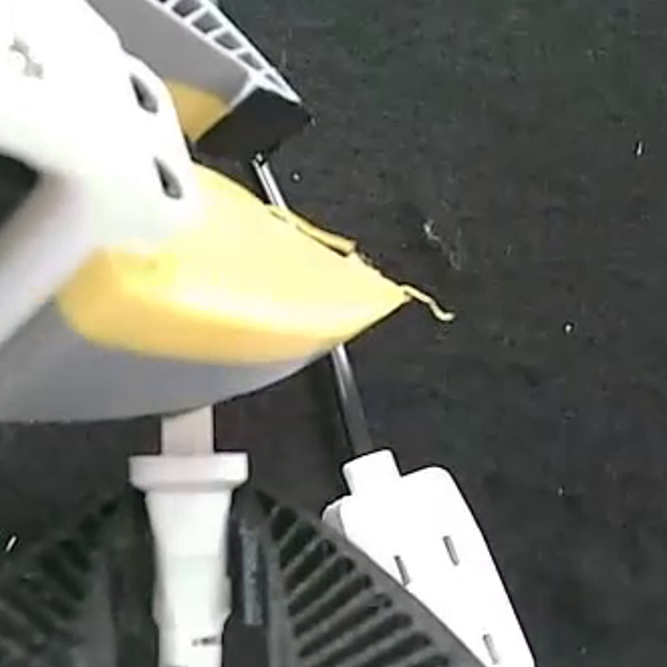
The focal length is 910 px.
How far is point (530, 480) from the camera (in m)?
0.223
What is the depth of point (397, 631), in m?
0.098
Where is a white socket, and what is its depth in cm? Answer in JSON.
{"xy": [434, 563], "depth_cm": 19.1}
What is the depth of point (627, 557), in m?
0.223
